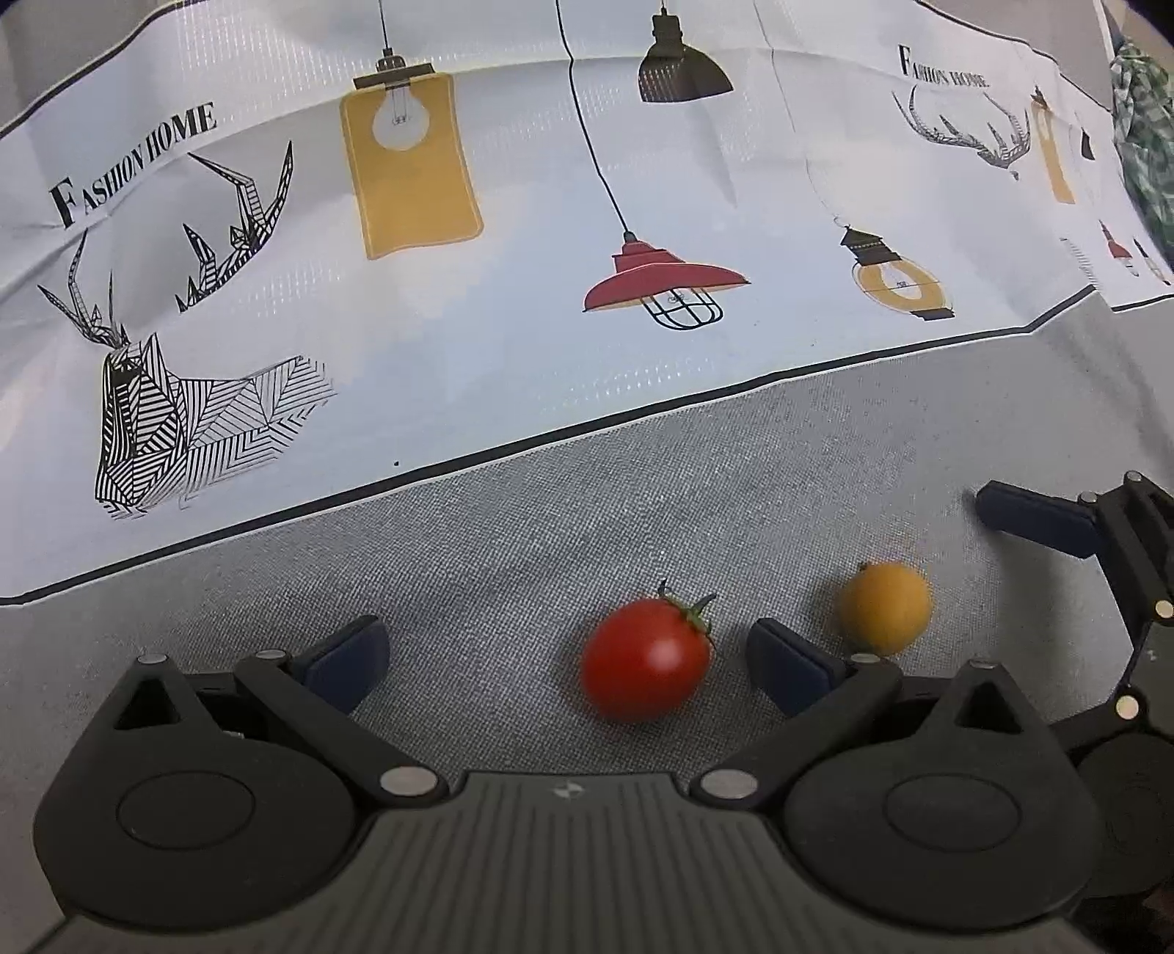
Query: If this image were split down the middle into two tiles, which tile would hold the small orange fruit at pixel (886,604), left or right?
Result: Right
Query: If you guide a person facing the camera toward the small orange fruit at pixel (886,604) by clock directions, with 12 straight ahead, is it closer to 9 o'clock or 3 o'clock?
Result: 9 o'clock
